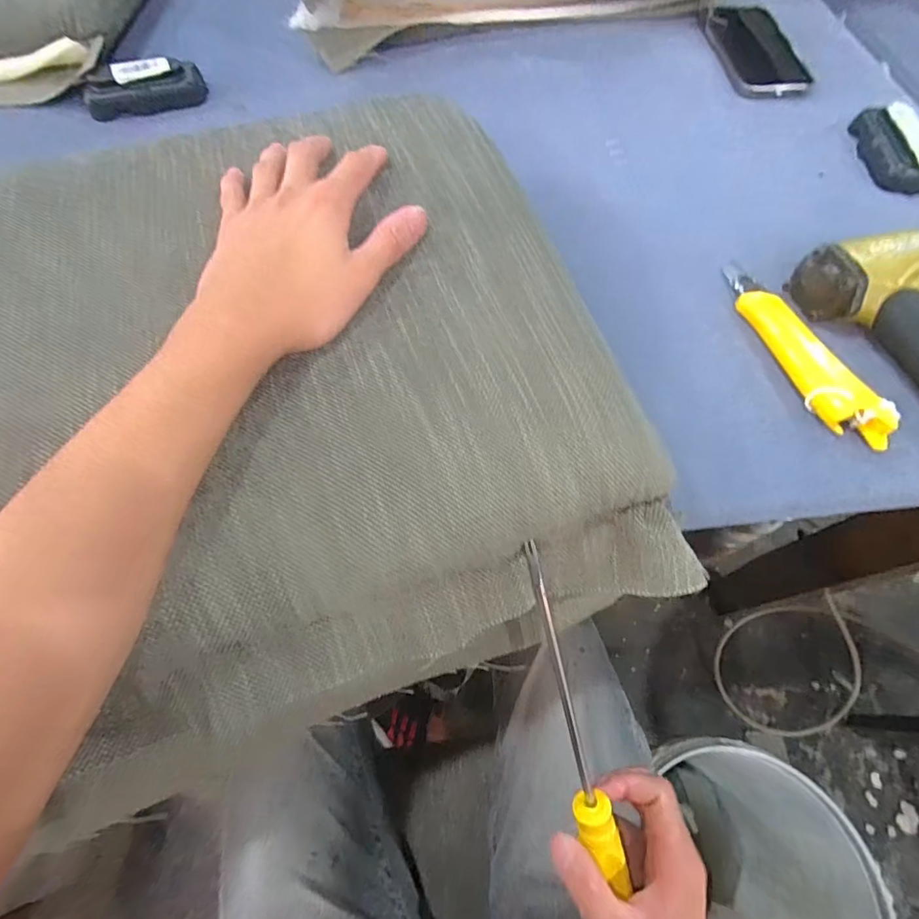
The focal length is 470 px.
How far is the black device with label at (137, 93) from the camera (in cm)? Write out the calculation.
Opposite edges: (82, 96), (204, 80)
Actual size across the line of sight ~ 11.9 cm
Apparent size = sqrt((204 - 82)**2 + (96 - 80)**2) = 123 px
Distance = focal length * actual size / apparent size = 470 * 11.9 / 123 = 45.5 cm
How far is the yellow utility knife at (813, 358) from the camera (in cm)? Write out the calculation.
Opposite edges: (723, 273), (893, 434)
Actual size across the line of sight ~ 16.4 cm
Apparent size = sqrt((893 - 723)**2 + (434 - 273)**2) = 234 px
Distance = focal length * actual size / apparent size = 470 * 16.4 / 234 = 32.9 cm
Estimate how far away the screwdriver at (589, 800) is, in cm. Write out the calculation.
Opposite edges: (523, 546), (619, 899)
Actual size across the line of sight ~ 21.6 cm
Apparent size = sqrt((619 - 523)**2 + (899 - 546)**2) = 366 px
Distance = focal length * actual size / apparent size = 470 * 21.6 / 366 = 27.7 cm
